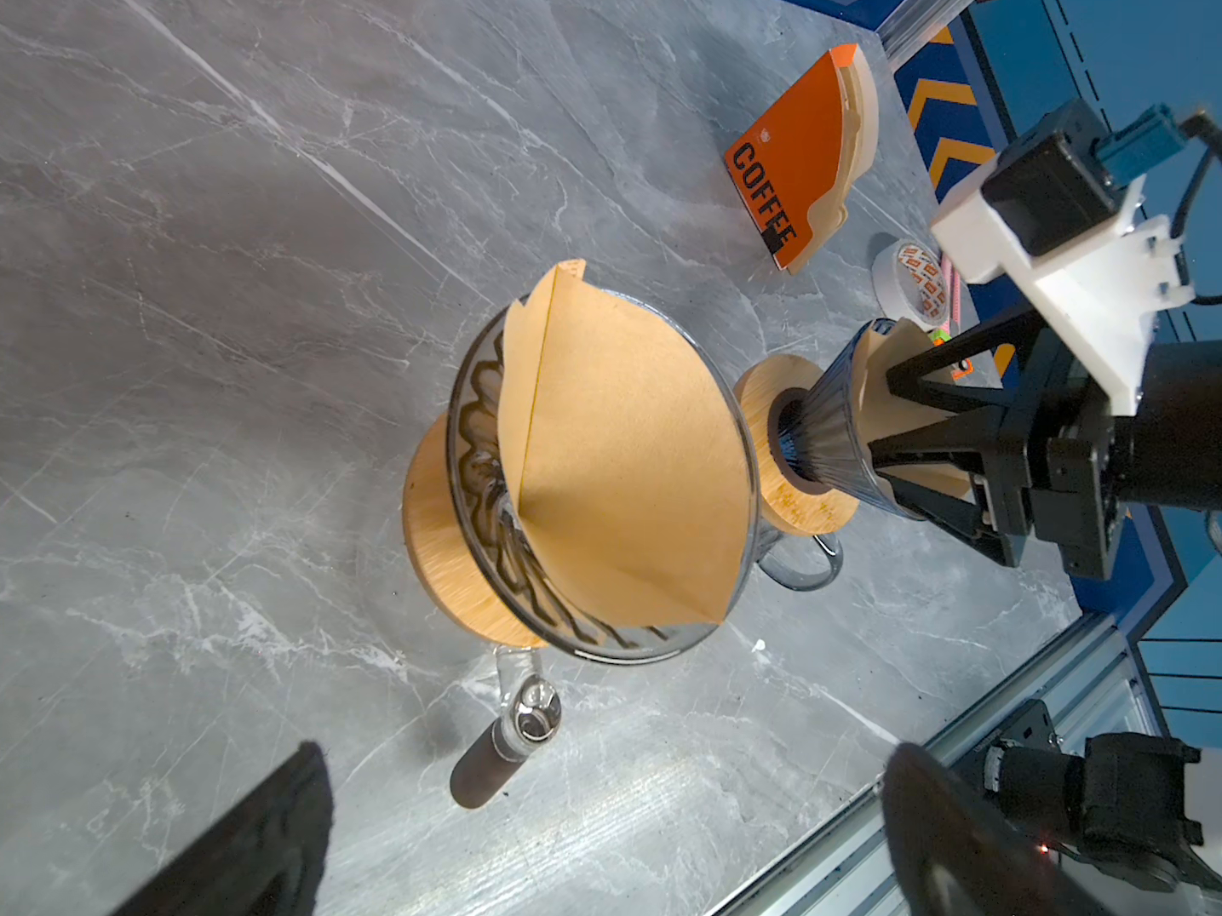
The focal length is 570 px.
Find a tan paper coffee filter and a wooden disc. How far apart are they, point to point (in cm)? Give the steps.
Tan paper coffee filter: at (622, 446), depth ≈ 19.1 cm
Wooden disc: at (440, 556), depth ≈ 20.4 cm
Offset in the image plane ≈ 7.4 cm
Depth offset = 20.4 - 19.1 = 1.3 cm
Distance = √(offset in the image plane² + depth offset²) = √(7.4² + 1.3²) = 7.5 cm
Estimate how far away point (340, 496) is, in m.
0.305
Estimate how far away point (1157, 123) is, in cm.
16.2
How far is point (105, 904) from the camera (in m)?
0.230
